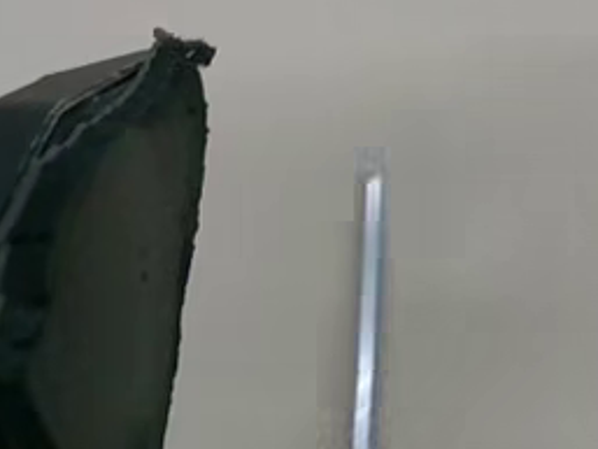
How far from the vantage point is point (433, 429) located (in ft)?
0.618

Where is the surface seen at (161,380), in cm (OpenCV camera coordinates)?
(-1.2, 1.3, 8.5)

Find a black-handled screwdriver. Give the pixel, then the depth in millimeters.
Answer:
(366, 308), 206 millimeters

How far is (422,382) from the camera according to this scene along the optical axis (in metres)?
0.194

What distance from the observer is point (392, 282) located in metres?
0.207

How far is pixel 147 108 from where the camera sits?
8.2 cm

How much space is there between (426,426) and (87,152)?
134mm

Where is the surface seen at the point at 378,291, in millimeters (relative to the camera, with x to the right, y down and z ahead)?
(18, 15, 207)

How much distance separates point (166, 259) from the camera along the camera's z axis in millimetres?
87

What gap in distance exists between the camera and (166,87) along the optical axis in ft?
0.290

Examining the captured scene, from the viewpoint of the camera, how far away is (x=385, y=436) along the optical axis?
0.191 m

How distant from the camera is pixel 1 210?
2.60 inches
